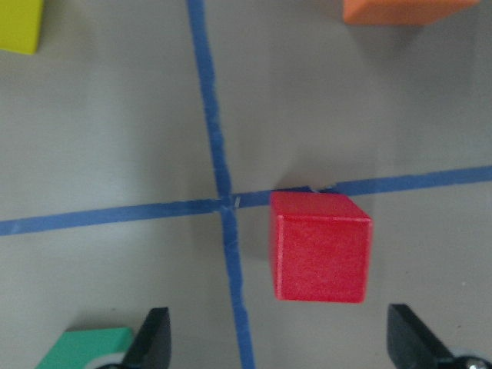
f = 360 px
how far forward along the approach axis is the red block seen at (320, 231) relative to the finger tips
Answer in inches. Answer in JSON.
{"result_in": 1.6}
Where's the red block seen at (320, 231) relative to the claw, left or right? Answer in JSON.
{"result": "right"}
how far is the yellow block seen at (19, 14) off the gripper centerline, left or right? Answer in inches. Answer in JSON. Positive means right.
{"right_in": -6.0}
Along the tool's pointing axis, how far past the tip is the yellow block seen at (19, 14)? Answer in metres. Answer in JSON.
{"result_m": 0.071}
